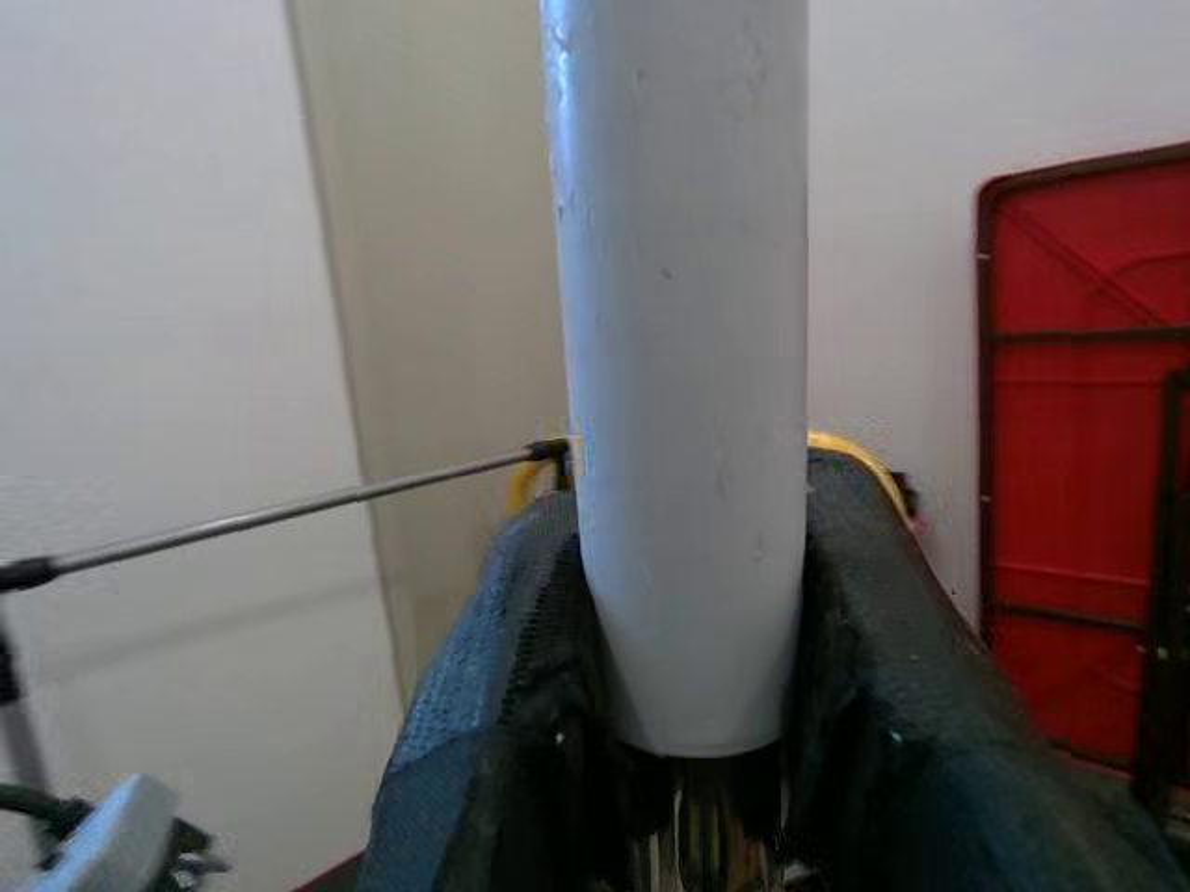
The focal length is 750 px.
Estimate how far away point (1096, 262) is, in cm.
96.0
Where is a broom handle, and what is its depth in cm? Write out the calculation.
Location: (687, 355)
Edges: (568, 378), (806, 378)
Apparent size = 806 - 568 = 238 px
Physical size: about 2.1 cm
Distance from the camera = focal length * physical size / apparent size = 750 * 2.1 / 238 = 6.6 cm
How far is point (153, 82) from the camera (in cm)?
86.4
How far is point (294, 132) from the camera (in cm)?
97.4
